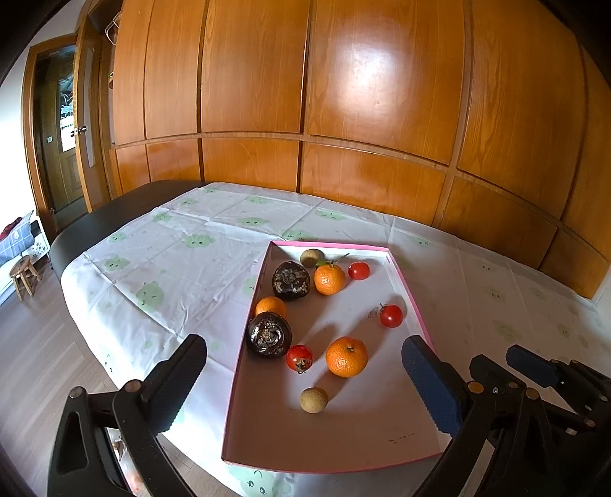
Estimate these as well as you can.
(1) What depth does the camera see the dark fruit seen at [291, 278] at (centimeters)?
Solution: 29.1 cm
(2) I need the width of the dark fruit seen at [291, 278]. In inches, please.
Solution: 1.9 in
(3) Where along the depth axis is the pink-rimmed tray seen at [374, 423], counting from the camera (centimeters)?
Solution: 17.2 cm
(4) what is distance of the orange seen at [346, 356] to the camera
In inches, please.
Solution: 7.8 in
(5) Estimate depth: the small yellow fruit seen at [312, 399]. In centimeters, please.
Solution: 17.2 cm
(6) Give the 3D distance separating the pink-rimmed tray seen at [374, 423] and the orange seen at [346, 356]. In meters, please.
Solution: 0.072 m
